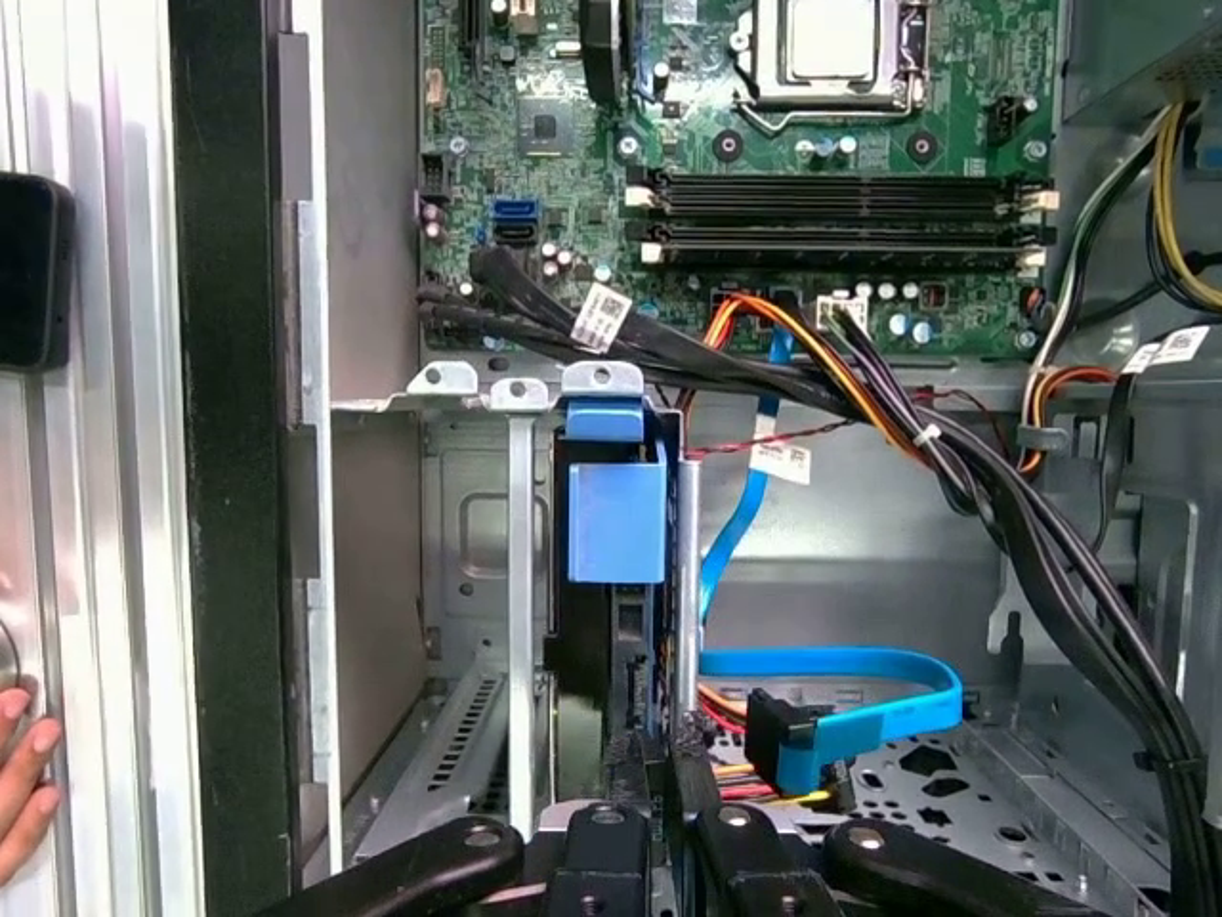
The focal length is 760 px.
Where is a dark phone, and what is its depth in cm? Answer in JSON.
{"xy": [35, 209], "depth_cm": 30.6}
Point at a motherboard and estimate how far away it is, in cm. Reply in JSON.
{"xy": [808, 153], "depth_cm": 29.0}
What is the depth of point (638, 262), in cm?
29.5
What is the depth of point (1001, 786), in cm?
25.6
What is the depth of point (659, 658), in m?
0.18
